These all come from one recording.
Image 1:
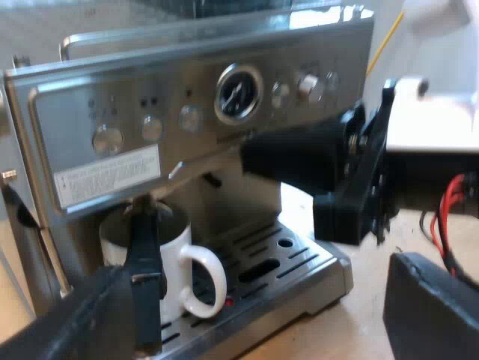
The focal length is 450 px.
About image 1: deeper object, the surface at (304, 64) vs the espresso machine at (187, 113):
The surface at (304, 64).
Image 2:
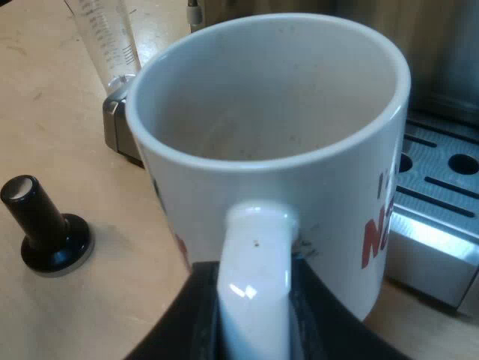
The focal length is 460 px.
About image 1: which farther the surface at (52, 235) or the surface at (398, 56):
The surface at (398, 56).
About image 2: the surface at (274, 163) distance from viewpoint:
4.3 in.
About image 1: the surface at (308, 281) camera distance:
19.3 in.
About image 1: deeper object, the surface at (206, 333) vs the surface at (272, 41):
The surface at (206, 333).
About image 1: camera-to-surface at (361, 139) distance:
9.2 in.
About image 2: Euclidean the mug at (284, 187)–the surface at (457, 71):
10.0 in.
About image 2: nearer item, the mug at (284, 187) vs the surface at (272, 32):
The mug at (284, 187).
